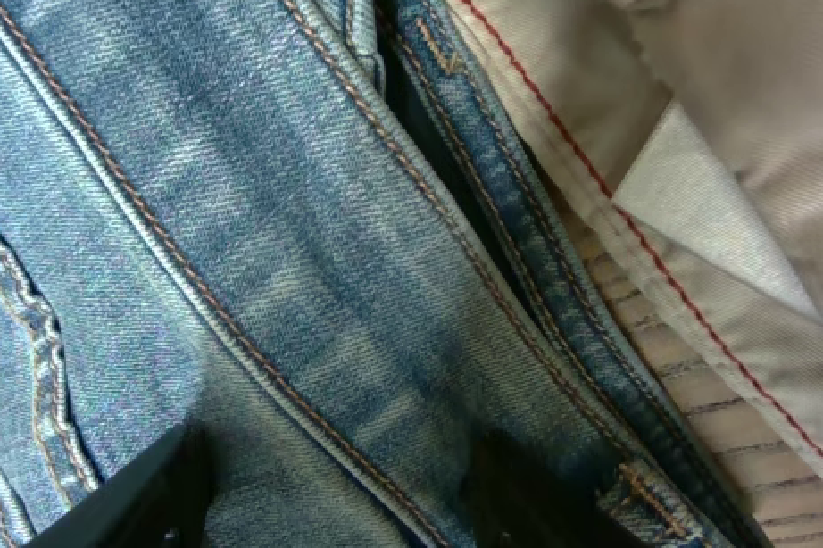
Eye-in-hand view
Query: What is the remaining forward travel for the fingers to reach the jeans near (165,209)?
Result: 9 mm
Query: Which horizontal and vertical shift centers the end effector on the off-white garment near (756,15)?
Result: 41 mm to the right / 68 mm up
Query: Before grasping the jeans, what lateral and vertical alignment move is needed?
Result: 25 mm to the left / 40 mm up
